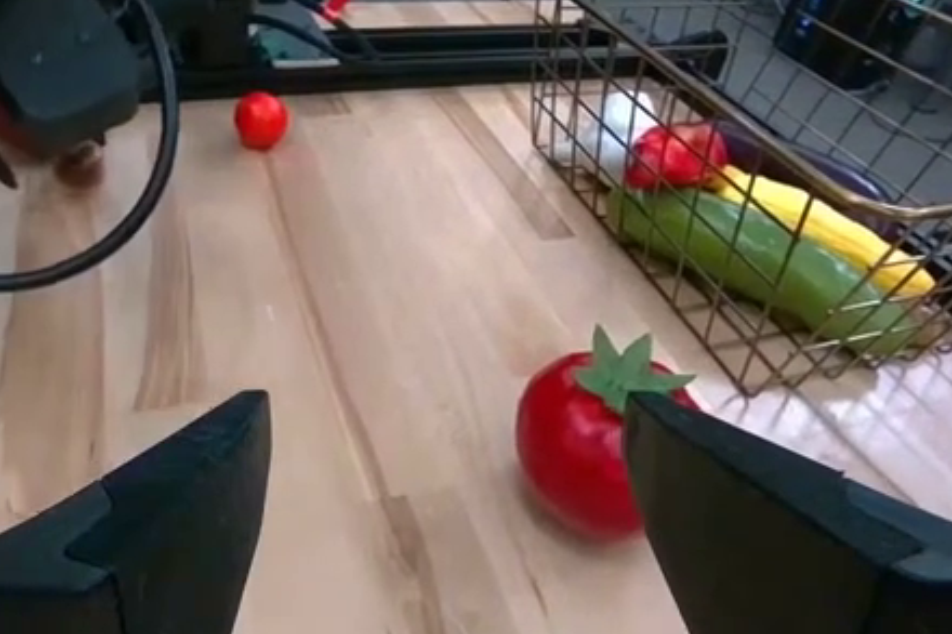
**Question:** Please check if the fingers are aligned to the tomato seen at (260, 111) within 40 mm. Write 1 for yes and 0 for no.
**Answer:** 0

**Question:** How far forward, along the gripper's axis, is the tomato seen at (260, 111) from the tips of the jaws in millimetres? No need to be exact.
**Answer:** 360

